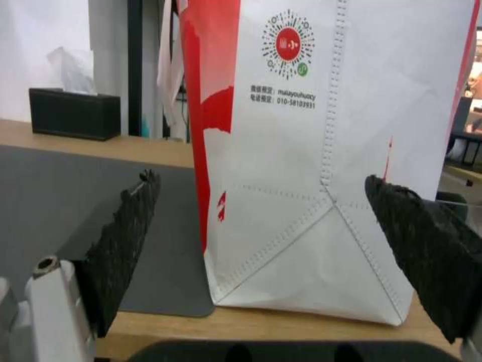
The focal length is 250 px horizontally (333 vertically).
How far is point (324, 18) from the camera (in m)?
0.204
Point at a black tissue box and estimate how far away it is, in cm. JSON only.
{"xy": [61, 113], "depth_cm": 71.1}
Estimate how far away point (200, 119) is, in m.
0.241
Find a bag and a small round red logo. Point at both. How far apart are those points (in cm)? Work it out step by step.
Bag: at (315, 96), depth ≈ 21.0 cm
Small round red logo: at (288, 41), depth ≈ 20.9 cm
Difference in the image plane ≈ 4.2 cm
Depth difference = 21.0 - 20.9 = 0.1 cm
Straight-line distance = sqrt(difference in the image plane^2 + depth difference^2) = sqrt(4.2^2 + 0.1^2) = 4.2 cm
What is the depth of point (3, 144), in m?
0.591
